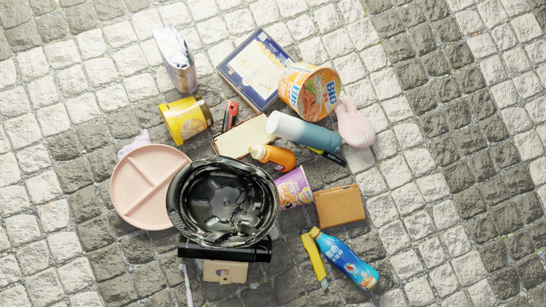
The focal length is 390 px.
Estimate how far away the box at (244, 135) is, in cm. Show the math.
Edge pixels: (212, 147), (268, 117)
True size ≈ 17.0 cm
Size in pixels = √((268 - 212)² + (147 - 117)²) = 64 px
Distance from the camera = focal length × true size / size in pixels = 390 × 17.0 / 64 = 103.6 cm
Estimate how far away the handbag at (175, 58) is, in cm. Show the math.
Edge pixels: (163, 27), (192, 93)
True size ≈ 18.9 cm
Size in pixels = √((192 - 163)² + (93 - 27)²) = 72 px
Distance from the camera = focal length × true size / size in pixels = 390 × 18.9 / 72 = 102.4 cm
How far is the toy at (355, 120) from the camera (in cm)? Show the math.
Edge pixels: (338, 100), (370, 145)
True size ≈ 15.6 cm
Size in pixels = √((370 - 338)² + (145 - 100)²) = 55 px
Distance from the camera = focal length × true size / size in pixels = 390 × 15.6 / 55 = 110.6 cm
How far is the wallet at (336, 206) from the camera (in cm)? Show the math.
Edge pixels: (316, 210), (362, 200)
True size ≈ 13.1 cm
Size in pixels = √((362 - 316)² + (210 - 200)²) = 47 px
Distance from the camera = focal length × true size / size in pixels = 390 × 13.1 / 47 = 108.7 cm
